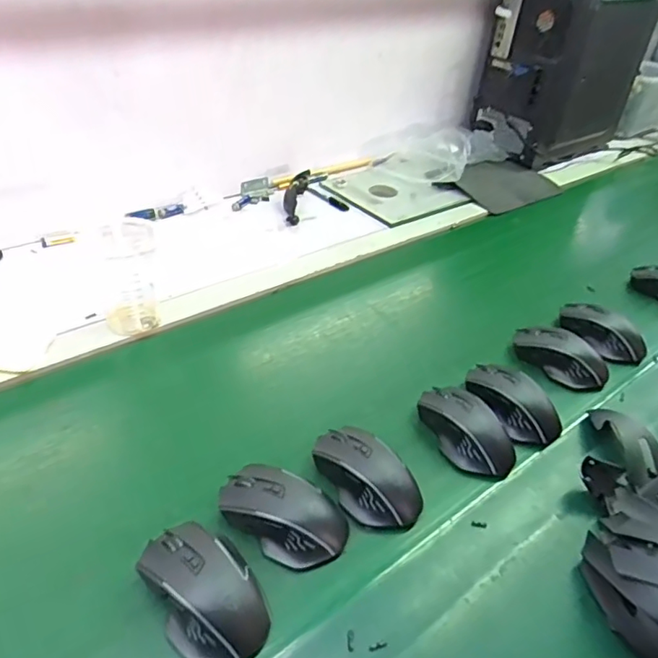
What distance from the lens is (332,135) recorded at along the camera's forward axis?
1.10 m

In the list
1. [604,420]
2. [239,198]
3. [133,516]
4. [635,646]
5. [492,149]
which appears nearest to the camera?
[635,646]

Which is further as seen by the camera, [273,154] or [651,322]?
[273,154]

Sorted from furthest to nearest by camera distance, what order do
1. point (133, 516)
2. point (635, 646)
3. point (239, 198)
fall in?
point (239, 198) → point (133, 516) → point (635, 646)

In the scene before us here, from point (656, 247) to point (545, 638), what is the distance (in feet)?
2.93

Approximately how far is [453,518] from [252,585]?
0.657ft

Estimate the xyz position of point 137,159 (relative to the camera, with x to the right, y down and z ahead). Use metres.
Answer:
(-0.301, -0.267, 0.865)

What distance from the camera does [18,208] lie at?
79.6 centimetres

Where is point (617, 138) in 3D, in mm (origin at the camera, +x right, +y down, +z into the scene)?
(809, -535, 1562)

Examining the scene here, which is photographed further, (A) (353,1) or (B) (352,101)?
(B) (352,101)

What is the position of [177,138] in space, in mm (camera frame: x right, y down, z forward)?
(-245, -307, 887)

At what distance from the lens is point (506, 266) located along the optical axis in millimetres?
1028

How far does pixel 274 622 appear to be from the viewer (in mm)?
451

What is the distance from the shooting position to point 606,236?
4.292 ft

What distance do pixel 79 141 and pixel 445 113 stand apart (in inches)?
32.36

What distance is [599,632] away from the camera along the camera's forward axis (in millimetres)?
456

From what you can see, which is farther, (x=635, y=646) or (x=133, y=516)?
(x=133, y=516)

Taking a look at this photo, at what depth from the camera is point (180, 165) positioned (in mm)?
914

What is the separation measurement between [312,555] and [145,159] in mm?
666

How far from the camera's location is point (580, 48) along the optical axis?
1.11 metres

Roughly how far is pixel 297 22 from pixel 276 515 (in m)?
0.78

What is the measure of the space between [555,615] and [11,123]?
0.84 metres

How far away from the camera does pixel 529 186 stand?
1.19 m
